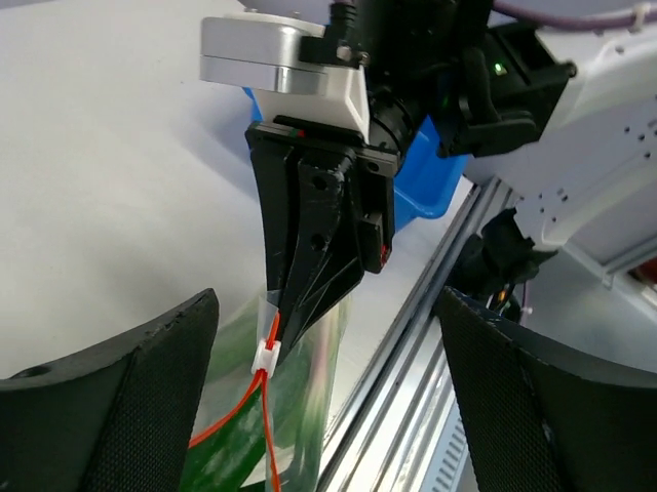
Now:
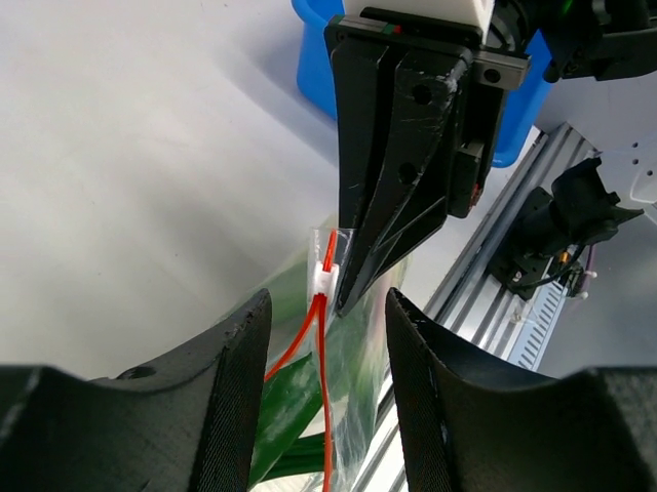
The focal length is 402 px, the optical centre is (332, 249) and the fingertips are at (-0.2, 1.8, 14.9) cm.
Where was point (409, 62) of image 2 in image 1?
[307, 159]
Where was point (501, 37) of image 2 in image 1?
[390, 131]
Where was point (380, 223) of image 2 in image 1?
[300, 284]
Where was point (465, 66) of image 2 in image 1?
[350, 161]
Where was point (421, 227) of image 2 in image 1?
[342, 282]
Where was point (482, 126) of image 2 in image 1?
[377, 201]
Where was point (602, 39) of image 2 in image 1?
[468, 130]
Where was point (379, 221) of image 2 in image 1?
[299, 282]
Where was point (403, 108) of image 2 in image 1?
[308, 192]
